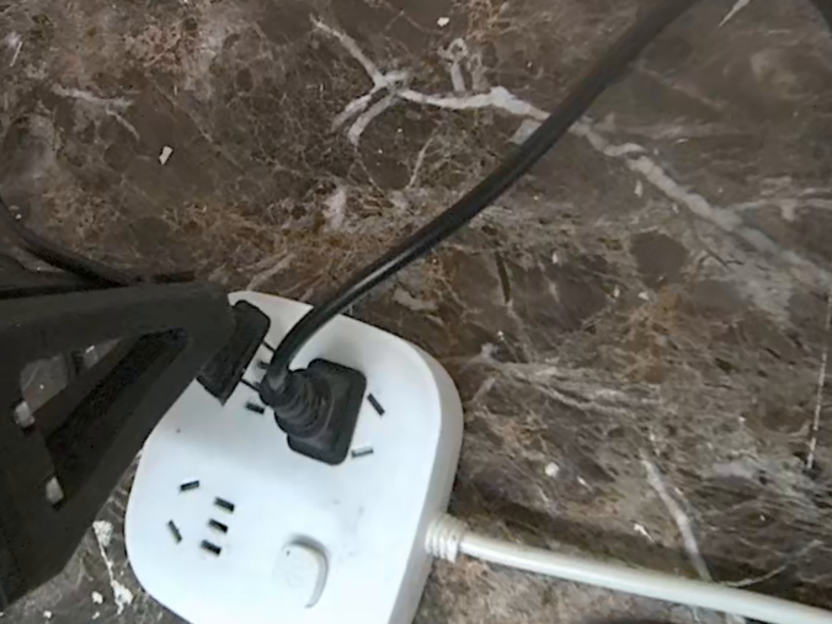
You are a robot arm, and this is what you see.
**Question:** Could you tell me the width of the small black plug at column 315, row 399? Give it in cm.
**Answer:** 2.9

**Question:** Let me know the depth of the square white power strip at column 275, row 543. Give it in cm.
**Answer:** 24.9

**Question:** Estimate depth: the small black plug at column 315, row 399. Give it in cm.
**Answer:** 24.6

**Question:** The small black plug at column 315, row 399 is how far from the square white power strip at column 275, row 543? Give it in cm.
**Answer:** 4.3

